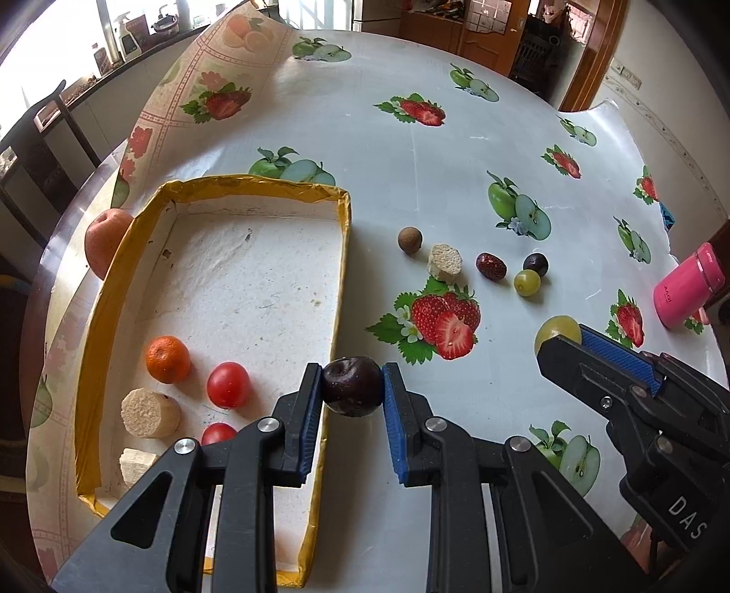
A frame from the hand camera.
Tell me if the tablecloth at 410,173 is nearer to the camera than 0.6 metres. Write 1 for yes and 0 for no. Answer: 1
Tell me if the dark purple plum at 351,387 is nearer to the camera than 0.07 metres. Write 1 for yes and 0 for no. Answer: 0
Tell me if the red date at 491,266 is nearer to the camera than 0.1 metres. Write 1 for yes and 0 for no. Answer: 0
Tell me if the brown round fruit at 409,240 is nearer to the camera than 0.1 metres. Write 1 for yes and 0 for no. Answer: 0
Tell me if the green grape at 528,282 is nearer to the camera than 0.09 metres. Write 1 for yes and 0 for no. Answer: 0
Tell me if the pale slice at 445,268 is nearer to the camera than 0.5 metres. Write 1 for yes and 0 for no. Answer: 1
